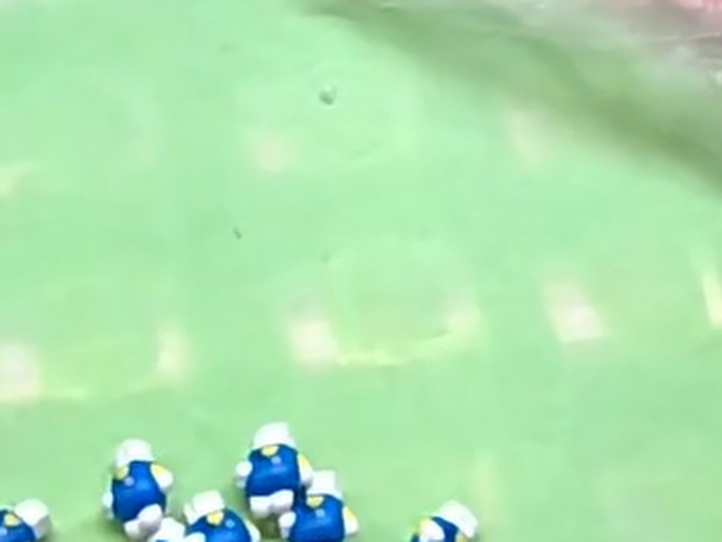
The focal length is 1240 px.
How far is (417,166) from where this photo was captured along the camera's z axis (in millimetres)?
334

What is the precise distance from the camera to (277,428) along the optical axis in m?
0.291

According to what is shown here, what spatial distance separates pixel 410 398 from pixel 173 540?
0.223 ft

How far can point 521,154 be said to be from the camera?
0.339m

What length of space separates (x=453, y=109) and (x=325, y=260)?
5.9 cm

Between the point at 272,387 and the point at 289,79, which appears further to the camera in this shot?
the point at 289,79

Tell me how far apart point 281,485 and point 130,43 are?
134mm

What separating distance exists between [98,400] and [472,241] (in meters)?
0.104

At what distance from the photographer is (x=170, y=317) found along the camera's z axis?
1.008 feet

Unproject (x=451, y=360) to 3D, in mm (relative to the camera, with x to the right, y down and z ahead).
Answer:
(22, 22, 309)

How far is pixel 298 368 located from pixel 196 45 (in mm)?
100

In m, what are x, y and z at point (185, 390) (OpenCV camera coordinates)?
(-0.043, 0.029, 0.300)

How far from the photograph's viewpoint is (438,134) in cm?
33.8

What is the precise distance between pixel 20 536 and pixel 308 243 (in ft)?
0.339

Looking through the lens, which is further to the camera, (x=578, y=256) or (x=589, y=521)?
(x=578, y=256)

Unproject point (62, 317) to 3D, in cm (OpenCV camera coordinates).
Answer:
(-7.4, 1.2, 30.5)

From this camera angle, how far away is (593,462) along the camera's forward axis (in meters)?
0.303

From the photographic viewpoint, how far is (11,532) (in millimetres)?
269

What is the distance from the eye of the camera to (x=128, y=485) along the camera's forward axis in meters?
0.278

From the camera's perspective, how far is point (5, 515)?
27.3 cm

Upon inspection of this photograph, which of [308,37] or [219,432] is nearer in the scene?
[219,432]
